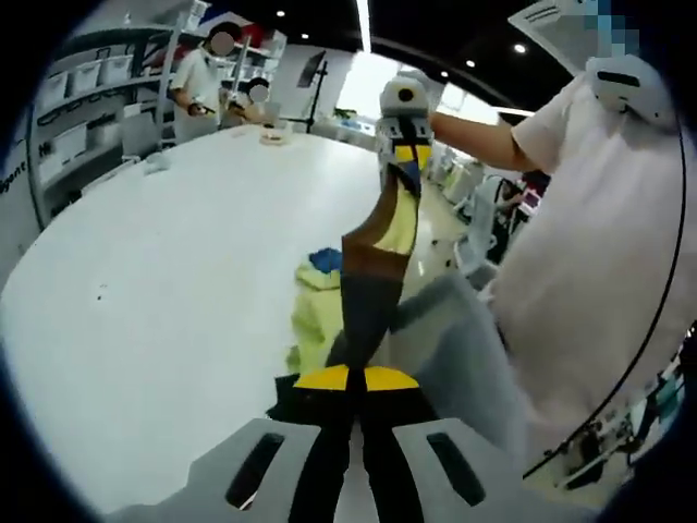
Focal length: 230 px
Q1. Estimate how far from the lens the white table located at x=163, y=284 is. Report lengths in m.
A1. around 0.34 meters

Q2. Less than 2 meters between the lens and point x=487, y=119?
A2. nope

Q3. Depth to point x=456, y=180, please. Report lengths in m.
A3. around 3.98 meters

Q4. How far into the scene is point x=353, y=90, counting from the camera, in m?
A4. around 4.51 meters

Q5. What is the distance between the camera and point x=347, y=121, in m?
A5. around 3.22 meters

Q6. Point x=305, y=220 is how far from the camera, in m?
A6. around 0.65 meters

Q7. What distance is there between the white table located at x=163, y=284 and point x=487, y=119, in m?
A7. around 6.80 meters

